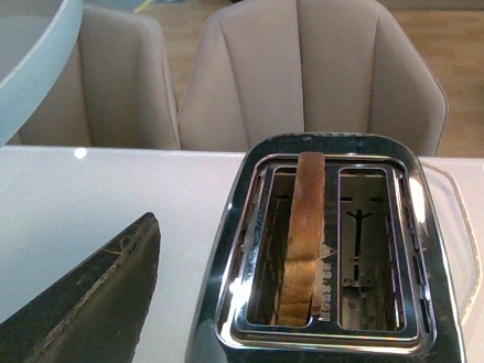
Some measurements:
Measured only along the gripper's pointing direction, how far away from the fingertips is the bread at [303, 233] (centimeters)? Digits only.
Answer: 11.2
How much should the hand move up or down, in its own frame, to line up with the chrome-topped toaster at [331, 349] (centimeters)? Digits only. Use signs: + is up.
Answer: -14.2
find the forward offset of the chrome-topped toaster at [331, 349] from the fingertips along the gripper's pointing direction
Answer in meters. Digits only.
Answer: 0.065
